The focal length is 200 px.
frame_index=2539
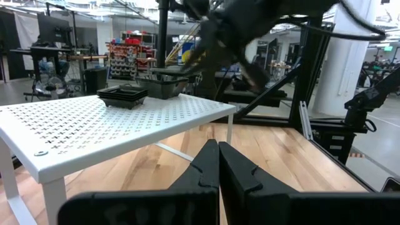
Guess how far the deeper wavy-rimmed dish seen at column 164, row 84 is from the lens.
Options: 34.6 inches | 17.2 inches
17.2 inches
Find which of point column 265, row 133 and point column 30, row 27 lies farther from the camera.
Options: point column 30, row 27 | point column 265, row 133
point column 30, row 27
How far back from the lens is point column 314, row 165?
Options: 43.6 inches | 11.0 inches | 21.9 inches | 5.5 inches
21.9 inches
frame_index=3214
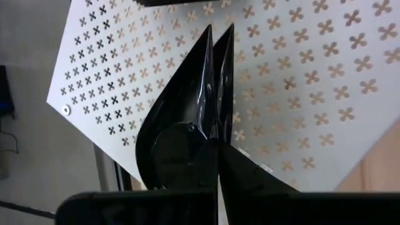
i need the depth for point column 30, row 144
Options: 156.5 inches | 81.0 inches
81.0 inches
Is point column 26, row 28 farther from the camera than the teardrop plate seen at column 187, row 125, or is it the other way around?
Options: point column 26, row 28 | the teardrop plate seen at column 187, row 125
point column 26, row 28
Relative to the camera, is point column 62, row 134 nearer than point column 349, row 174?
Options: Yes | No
No
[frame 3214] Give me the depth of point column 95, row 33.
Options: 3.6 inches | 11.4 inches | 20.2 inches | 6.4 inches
6.4 inches
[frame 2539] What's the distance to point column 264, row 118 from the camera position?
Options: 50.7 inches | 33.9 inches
33.9 inches
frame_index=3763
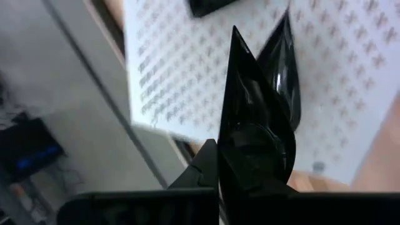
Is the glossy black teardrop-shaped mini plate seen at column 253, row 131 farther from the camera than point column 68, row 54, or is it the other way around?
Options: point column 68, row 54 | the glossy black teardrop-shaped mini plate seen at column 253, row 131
point column 68, row 54
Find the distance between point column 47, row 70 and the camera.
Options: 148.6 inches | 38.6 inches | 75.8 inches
75.8 inches
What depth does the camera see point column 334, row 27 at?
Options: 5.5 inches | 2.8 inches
5.5 inches
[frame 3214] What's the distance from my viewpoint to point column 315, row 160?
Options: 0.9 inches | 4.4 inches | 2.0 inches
4.4 inches
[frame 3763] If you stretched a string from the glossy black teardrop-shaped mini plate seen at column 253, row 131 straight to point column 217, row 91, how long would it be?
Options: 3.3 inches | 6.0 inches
3.3 inches
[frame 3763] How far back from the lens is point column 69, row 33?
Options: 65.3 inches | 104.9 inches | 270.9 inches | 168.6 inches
65.3 inches
